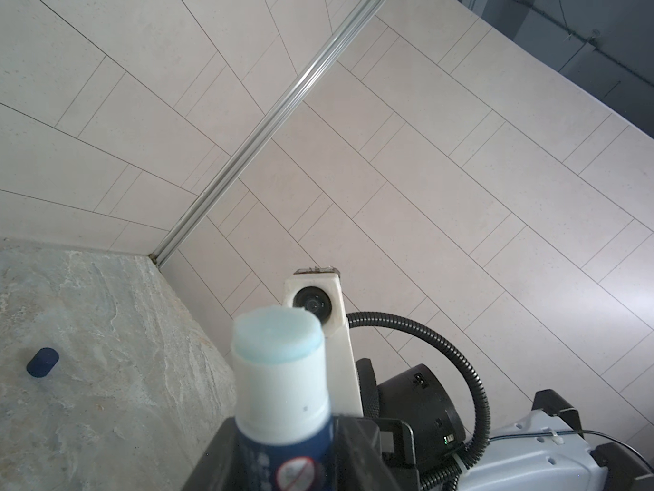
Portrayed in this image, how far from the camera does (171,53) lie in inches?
20.11

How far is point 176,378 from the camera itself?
0.56 m

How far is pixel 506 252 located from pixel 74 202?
0.88m

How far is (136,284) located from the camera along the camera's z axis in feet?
2.17

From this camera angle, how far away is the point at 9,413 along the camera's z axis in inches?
12.17

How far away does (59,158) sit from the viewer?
477 mm

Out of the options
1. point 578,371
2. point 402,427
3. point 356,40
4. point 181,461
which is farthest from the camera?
point 356,40

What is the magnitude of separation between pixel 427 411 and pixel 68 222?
26.78 inches

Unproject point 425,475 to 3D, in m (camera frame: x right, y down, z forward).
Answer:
(0.067, 0.149, 0.228)

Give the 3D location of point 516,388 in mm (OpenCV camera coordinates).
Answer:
(381, 275, 700)

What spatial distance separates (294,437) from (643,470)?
0.36 m

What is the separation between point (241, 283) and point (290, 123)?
1.344 ft

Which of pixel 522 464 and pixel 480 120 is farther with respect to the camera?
pixel 480 120

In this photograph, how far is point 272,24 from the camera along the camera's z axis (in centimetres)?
63.6

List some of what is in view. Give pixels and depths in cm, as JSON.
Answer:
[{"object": "dark blue cap", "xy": [43, 362], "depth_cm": 35.6}]

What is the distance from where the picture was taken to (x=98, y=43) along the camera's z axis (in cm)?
41.9

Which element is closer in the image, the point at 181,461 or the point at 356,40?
the point at 181,461

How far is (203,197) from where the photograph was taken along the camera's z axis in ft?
2.70
